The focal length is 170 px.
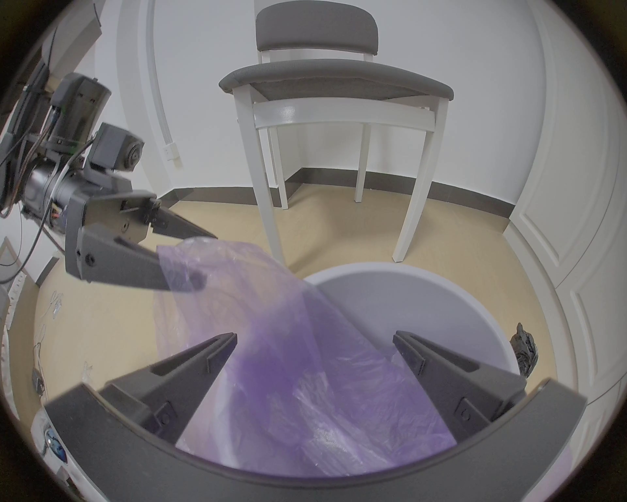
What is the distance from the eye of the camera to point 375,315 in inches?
7.28

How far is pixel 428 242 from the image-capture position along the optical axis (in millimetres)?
525

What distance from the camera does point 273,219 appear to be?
33.2 centimetres

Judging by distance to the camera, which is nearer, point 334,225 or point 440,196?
point 334,225

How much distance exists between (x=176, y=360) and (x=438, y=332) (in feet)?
0.70

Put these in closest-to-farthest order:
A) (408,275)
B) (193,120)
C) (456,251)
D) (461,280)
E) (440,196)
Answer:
(408,275)
(461,280)
(456,251)
(193,120)
(440,196)

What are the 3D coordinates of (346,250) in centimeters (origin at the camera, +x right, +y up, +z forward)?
(10.0, 0.2, 51.6)

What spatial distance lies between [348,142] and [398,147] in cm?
23.6

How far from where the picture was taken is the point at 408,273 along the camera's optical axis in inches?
5.68

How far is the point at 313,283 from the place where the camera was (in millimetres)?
147

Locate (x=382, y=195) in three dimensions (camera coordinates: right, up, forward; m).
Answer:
(0.345, 0.277, 0.784)

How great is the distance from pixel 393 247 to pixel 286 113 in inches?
18.49

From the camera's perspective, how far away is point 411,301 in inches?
6.10

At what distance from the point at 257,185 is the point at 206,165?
2.221ft

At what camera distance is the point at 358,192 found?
2.314 feet

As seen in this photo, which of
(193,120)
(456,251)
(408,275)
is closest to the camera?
(408,275)

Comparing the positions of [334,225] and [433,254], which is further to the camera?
[334,225]

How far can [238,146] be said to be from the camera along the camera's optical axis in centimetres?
59.6

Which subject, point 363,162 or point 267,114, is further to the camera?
point 363,162

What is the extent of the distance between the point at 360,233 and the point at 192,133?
0.89 meters

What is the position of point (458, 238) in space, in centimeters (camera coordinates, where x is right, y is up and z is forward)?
(56.6, 5.2, 53.2)

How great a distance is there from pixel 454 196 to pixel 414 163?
287mm

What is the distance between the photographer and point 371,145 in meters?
0.69
